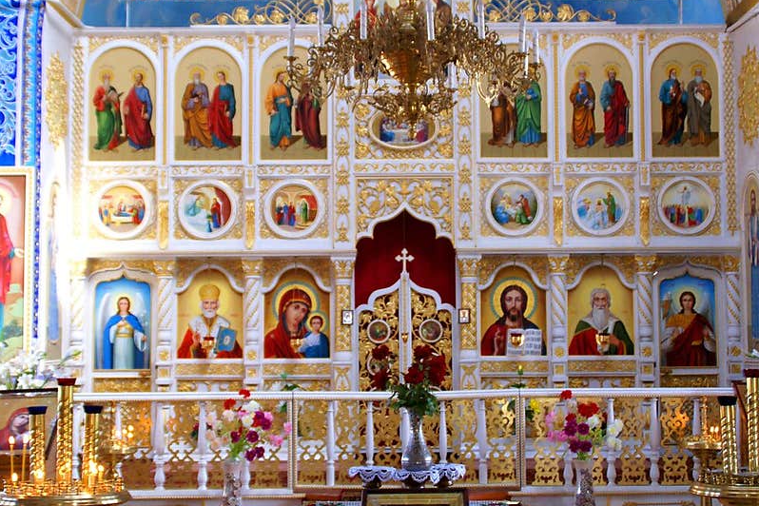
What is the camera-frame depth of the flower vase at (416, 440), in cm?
711.3
